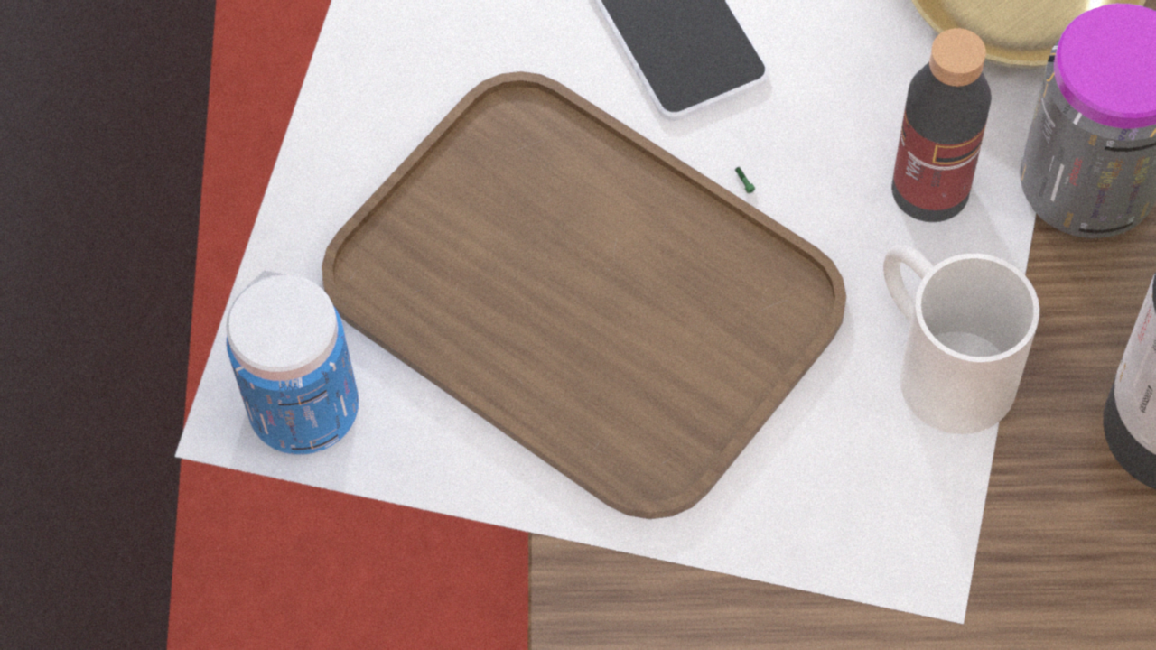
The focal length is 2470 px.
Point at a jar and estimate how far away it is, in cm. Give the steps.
Pixel: (292, 365)
Edges: (237, 381), (346, 348)
Apparent size = √((346 - 237)² + (381 - 348)²) = 114 px
Actual size ≈ 6.3 cm
Distance from the camera = focal length × actual size / apparent size = 2470 × 6.3 / 114 = 136.5 cm
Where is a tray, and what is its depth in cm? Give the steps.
Pixel: (585, 292)
Edges: (403, 160), (770, 416)
Apparent size = √((770 - 403)² + (416 - 160)²) = 447 px
Actual size ≈ 28.0 cm
Distance from the camera = focal length × actual size / apparent size = 2470 × 28.0 / 447 = 154.7 cm
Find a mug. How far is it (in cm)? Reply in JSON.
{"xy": [967, 324], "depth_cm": 145.0}
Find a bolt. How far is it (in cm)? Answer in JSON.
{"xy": [745, 181], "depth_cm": 151.0}
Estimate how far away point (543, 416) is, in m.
1.44
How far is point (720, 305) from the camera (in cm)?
147.2
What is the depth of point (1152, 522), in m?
1.41
